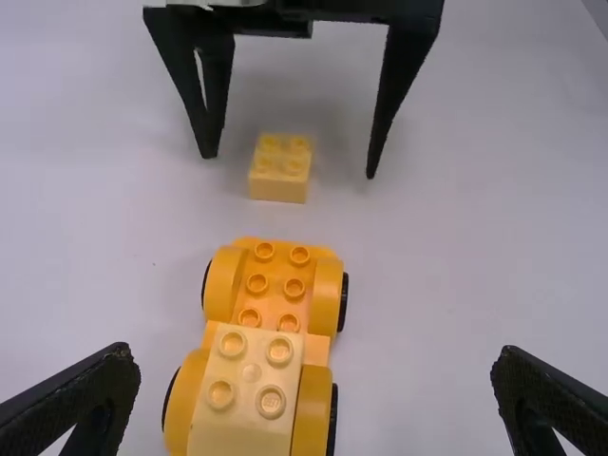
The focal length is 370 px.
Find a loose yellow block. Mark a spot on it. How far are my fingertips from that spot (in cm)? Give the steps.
Where the fingertips would meet: pixel (314, 366), depth ~ 9.5 cm
Loose yellow block: pixel (280, 168), depth ~ 20.1 cm
Forward = object depth - fingertip depth = 20.1 - 9.5 = 10.6 cm
Right of the fingertips ~ -1.7 cm
Down from the fingertips ~ -6.8 cm
Distance = sqrt(forward**2 + right**2 + down**2) = sqrt(10.6**2 + (-1.7)**2 + (-6.8)**2) = 12.7 cm
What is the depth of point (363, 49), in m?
0.30
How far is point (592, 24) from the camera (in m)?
0.34
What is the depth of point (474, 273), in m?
0.19
